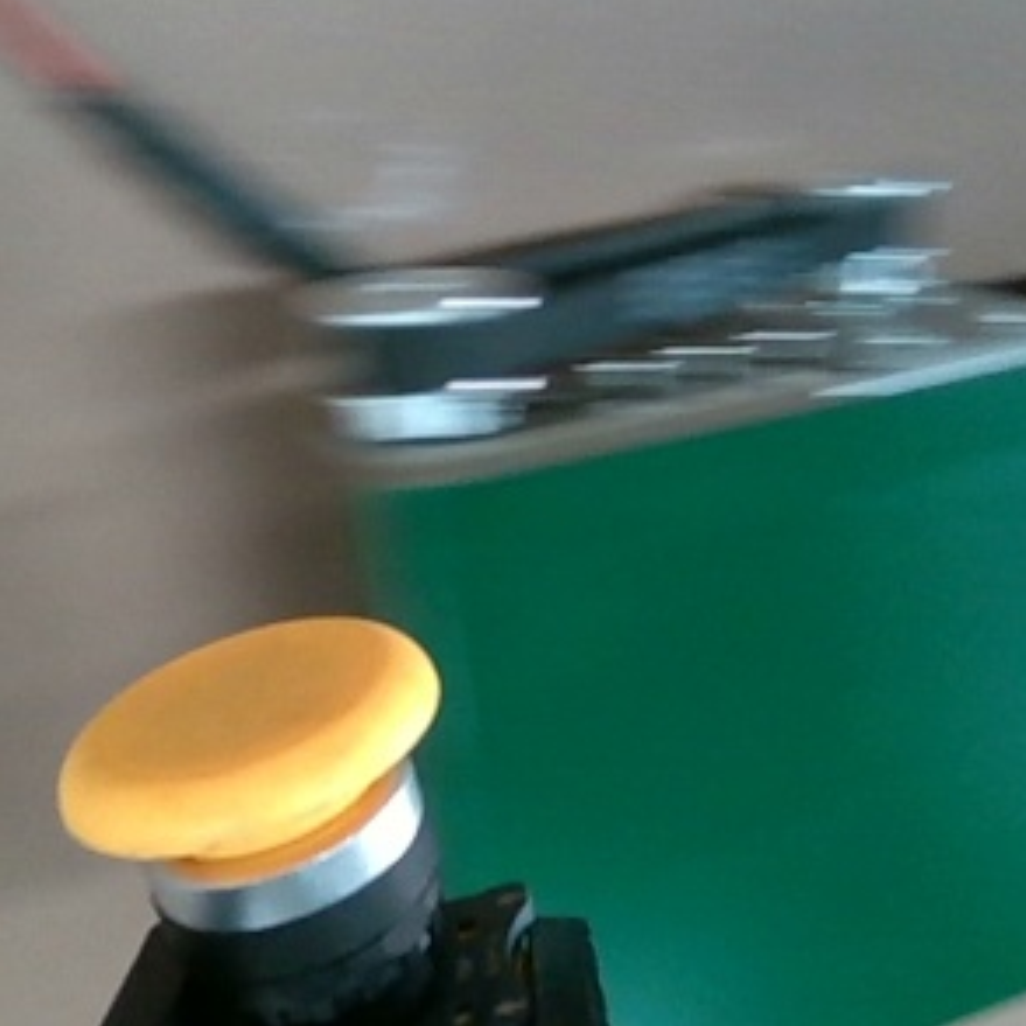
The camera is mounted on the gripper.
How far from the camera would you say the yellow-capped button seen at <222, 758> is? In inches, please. 4.9 in
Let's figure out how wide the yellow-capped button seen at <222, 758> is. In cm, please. 3.5 cm
